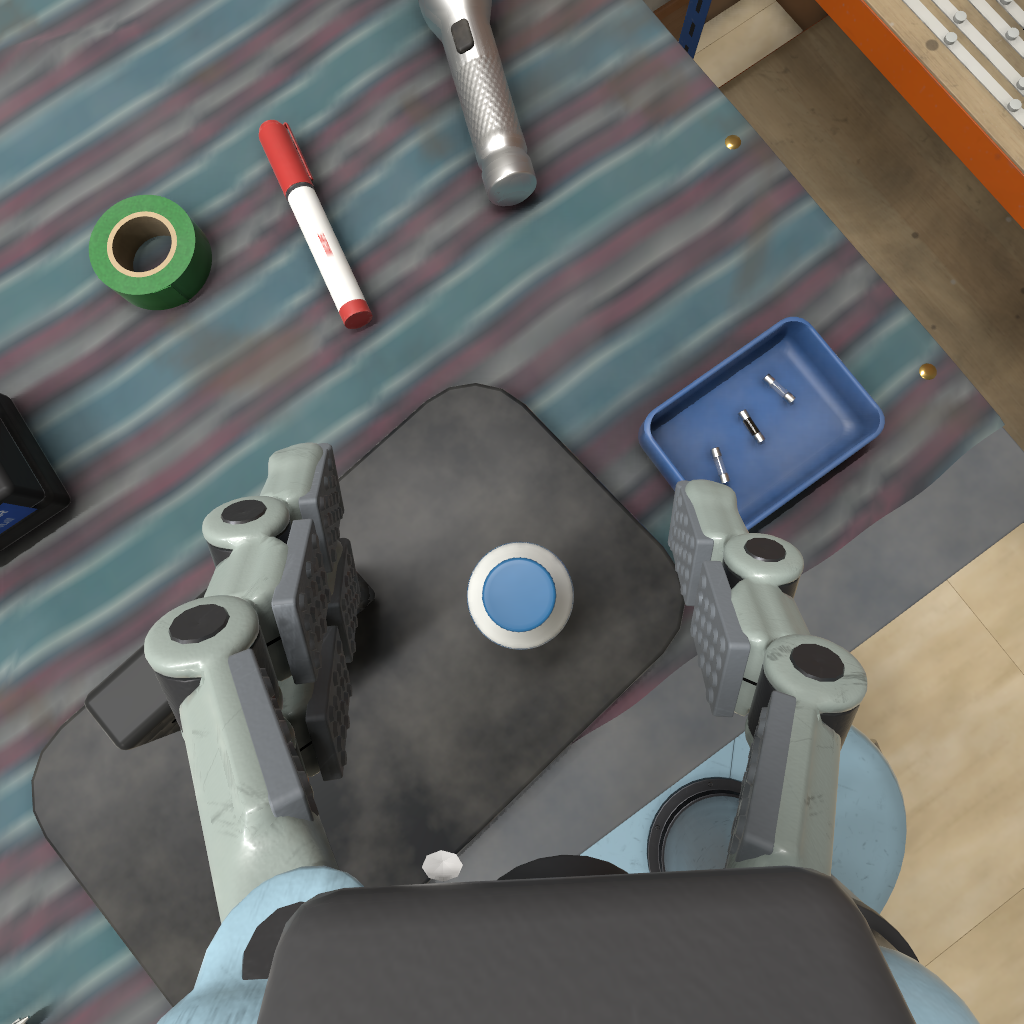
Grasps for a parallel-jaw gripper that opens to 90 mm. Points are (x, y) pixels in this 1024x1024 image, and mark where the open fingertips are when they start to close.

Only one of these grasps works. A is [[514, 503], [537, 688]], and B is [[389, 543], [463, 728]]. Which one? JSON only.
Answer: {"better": "A", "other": "misses"}

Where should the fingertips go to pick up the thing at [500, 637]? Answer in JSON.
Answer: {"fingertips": [[479, 658], [561, 533]]}

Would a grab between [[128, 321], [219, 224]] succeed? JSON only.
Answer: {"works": true}

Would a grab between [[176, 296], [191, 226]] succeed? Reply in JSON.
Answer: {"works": false, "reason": "too_narrow"}

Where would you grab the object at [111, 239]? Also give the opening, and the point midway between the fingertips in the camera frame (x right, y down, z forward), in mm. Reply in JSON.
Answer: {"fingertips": [[107, 308], [208, 211]], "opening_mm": 83, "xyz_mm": [-212, -151, 367]}

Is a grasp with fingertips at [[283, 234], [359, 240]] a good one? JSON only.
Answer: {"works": true}

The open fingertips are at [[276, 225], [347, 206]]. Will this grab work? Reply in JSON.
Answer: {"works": true}

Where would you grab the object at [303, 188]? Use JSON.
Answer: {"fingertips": [[287, 242], [347, 216]]}

